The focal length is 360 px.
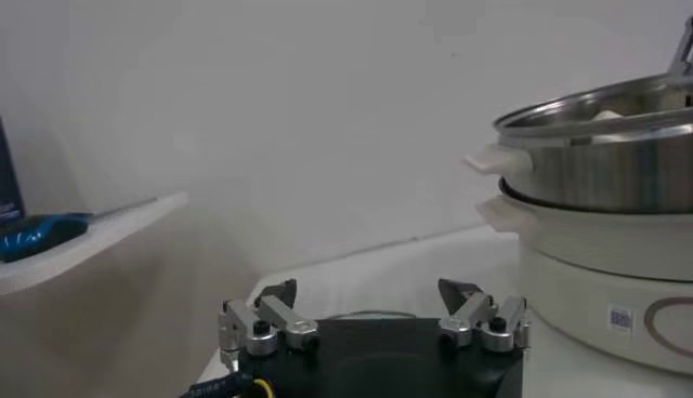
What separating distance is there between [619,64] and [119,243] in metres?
0.997

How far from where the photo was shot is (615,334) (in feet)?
0.962

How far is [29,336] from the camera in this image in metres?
0.794

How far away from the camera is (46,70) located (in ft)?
2.132

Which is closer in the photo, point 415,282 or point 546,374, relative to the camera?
point 546,374

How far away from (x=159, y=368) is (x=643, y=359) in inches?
34.65

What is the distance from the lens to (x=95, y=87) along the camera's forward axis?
651 millimetres

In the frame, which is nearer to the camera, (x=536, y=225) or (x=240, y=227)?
(x=536, y=225)

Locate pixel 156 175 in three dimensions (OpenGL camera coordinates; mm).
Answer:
(-376, 52, -687)

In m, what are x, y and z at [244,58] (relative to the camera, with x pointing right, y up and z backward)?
(-0.187, 0.253, -0.625)

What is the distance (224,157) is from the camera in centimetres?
67.3

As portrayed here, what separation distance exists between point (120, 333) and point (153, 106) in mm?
508

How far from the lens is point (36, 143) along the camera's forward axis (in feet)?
2.241

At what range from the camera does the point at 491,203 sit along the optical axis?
15.22 inches

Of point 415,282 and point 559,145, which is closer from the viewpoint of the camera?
point 559,145

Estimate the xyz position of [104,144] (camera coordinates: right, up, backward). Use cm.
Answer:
(-47.1, 11.1, -67.7)

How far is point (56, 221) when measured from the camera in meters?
0.404

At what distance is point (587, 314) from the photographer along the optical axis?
0.310 metres

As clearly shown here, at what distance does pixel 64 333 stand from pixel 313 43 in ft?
2.720

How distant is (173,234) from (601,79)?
2.780 ft

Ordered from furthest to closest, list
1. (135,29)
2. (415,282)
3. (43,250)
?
(135,29) → (415,282) → (43,250)

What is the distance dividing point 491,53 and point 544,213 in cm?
40.3

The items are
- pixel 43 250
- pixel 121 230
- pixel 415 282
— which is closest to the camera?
pixel 43 250
